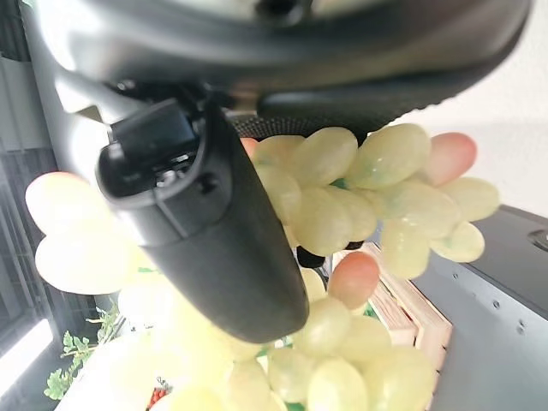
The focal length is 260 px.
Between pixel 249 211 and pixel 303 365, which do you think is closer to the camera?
pixel 249 211

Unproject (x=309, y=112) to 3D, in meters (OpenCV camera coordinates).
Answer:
(0.009, -0.026, 0.067)

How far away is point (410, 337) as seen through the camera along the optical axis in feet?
1.576

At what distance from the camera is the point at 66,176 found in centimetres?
8.4

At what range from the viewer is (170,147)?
0.052 meters

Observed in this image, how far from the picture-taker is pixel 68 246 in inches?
3.11

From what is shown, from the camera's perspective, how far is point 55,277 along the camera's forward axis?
0.264 ft

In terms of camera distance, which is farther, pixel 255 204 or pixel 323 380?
pixel 323 380

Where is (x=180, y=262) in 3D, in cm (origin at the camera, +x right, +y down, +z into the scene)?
(-2.0, 1.1, 5.7)

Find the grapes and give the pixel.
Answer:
(360, 197)

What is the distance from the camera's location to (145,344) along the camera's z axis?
3.75 inches

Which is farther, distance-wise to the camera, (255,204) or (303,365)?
(303,365)

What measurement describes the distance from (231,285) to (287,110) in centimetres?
4.5

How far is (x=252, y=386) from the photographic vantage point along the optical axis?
0.090 m

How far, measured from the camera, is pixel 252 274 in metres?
0.063

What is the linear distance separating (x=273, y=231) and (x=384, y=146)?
0.051 meters

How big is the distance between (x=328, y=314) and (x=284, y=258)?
0.117ft
